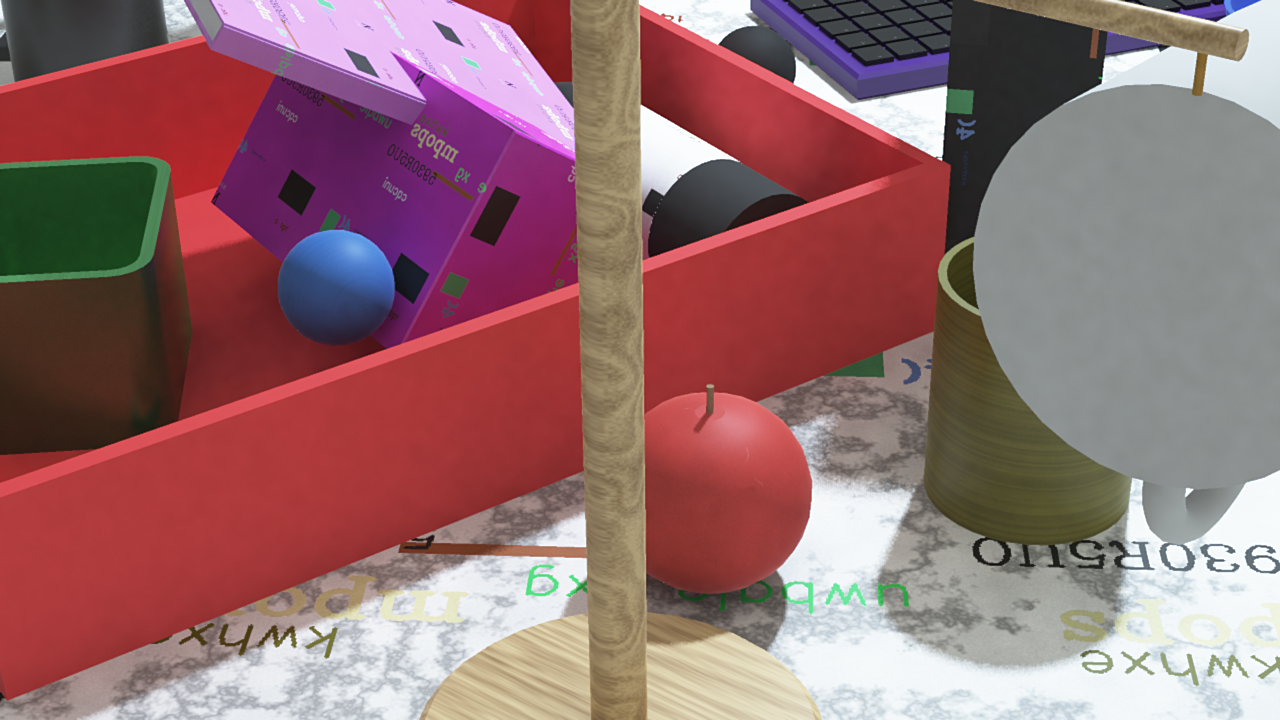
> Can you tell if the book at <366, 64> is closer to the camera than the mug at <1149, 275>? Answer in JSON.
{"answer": false}
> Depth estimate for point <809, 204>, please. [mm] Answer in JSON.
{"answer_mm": 818}
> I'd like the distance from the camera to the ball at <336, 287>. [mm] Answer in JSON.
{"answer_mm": 770}
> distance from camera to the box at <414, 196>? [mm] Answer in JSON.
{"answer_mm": 809}
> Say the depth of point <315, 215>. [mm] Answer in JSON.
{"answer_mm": 849}
